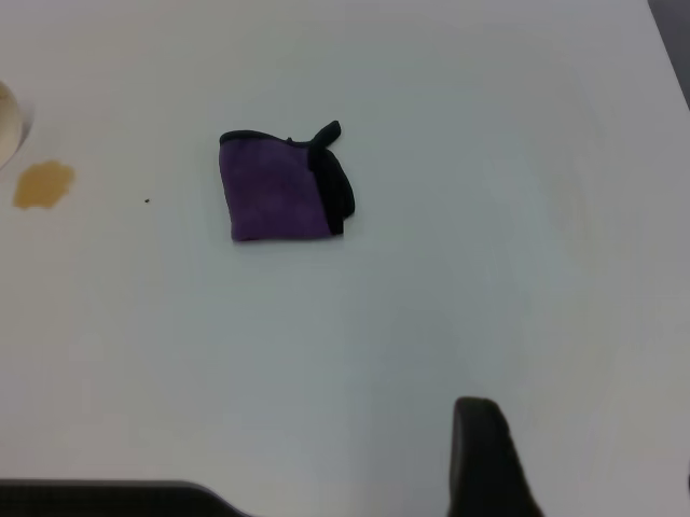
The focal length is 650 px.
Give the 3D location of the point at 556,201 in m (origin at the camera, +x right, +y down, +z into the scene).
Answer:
(0.191, -0.055, 0.579)

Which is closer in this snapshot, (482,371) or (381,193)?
(482,371)

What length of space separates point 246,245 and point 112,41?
0.974 ft

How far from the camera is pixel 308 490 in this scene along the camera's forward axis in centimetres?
45.3

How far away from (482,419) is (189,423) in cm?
39.7

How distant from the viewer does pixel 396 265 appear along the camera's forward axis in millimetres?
546

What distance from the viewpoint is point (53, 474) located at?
0.461 meters

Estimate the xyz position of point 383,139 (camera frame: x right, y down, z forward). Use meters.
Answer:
(0.042, -0.118, 0.618)

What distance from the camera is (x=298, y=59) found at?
0.674 meters

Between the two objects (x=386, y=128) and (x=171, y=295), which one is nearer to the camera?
(x=171, y=295)

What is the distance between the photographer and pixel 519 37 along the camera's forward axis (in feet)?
2.265

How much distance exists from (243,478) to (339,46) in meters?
0.443

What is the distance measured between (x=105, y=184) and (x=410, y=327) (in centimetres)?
30.1

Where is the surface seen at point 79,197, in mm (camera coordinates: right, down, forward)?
(-230, -59, 584)

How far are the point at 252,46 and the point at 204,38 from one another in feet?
0.174

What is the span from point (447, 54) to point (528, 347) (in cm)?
32.9

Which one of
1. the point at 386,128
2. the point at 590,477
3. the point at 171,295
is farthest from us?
the point at 386,128

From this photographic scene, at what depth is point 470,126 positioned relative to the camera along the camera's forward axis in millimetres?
625

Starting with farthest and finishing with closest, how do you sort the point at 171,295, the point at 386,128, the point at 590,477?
1. the point at 386,128
2. the point at 171,295
3. the point at 590,477

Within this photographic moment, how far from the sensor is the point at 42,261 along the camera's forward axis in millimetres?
550

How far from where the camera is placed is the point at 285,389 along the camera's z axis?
49.1cm

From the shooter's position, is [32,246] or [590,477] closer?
[590,477]

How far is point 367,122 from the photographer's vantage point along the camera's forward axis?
2.065 ft
